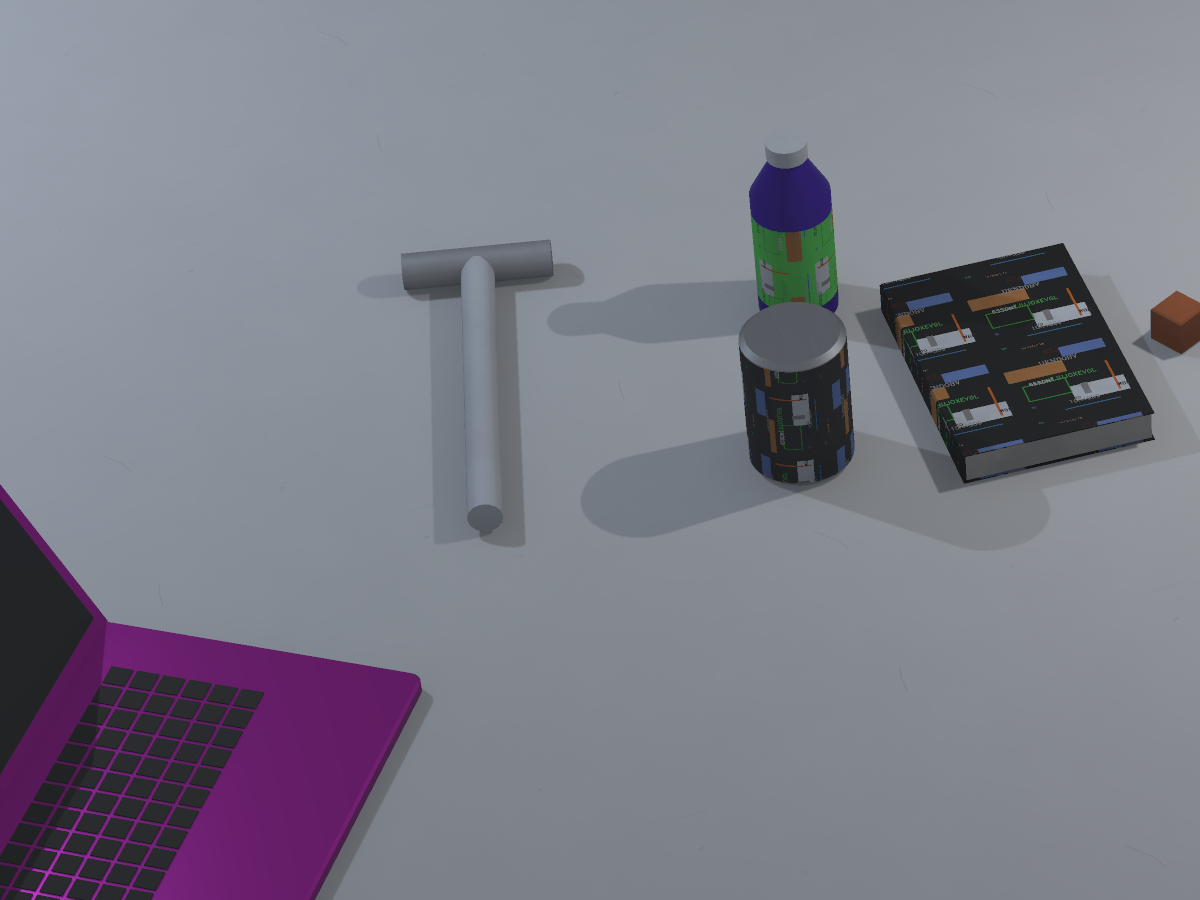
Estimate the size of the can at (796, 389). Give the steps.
Real size ≈ 12.7 cm
Edges: (789, 302), (804, 484)
Size in pixels = sqrt((804 - 789)^2 + (484 - 302)^2) = 183 px
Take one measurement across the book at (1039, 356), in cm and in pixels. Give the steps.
Real size ≈ 14.3 cm
Edges: (917, 385), (1114, 339)
Size in pixels = sqrt((1114 - 917)^2 + (385 - 339)^2) = 202 px
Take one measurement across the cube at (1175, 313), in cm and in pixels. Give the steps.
Real size ≈ 4.2 cm
Edges: (1175, 292), (1175, 350)
Size in pixels = 350 - 292 = 58 px
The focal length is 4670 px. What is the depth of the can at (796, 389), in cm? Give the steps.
Distance = focal length * real size / size in pixels = 4670 * 12.7 / 183 = 324.1 cm
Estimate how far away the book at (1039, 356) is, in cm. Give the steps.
Distance = focal length * real size / size in pixels = 4670 * 14.3 / 202 = 330.6 cm
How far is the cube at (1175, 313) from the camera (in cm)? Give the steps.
Distance = focal length * real size / size in pixels = 4670 * 4.2 / 58 = 338.2 cm
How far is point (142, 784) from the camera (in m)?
3.05
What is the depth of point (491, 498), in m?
3.21
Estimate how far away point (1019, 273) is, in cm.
334.9
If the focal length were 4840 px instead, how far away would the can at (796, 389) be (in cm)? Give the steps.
Distance = focal length * real size / size in pixels = 4840 * 12.7 / 183 = 335.9 cm
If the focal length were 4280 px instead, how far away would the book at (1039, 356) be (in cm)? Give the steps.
Distance = focal length * real size / size in pixels = 4280 * 14.3 / 202 = 303.0 cm
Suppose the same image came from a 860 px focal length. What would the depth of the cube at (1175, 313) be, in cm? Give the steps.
Distance = focal length * real size / size in pixels = 860 * 4.2 / 58 = 62.3 cm
